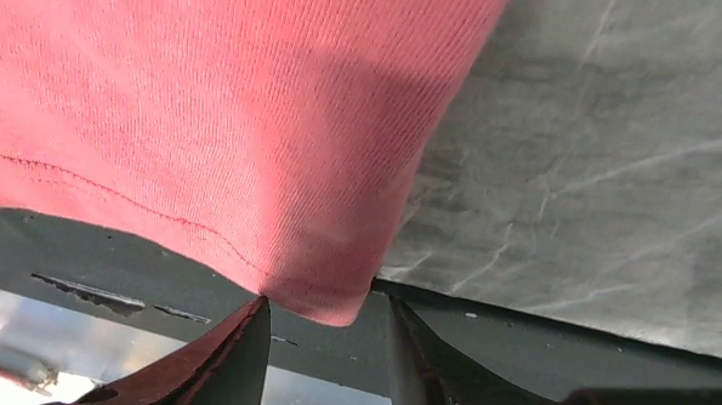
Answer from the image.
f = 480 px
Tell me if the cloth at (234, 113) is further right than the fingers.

no

